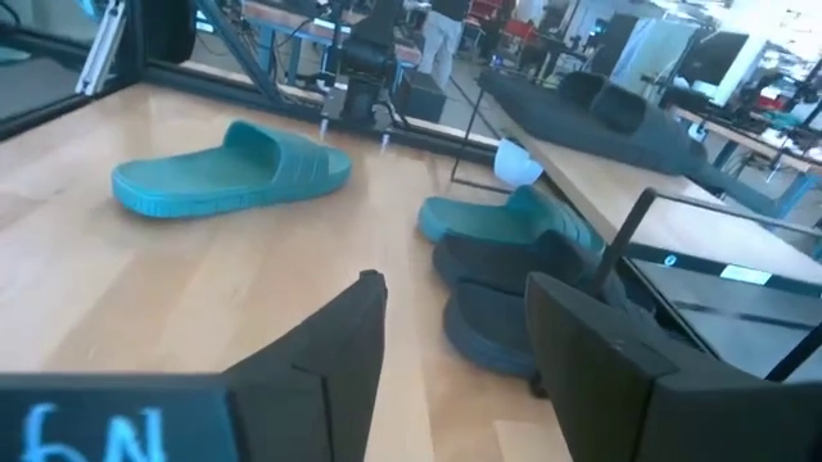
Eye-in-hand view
Q: real length of the teal slide near x=270, y=167, in cm? A rough figure will do.
A: ~25 cm
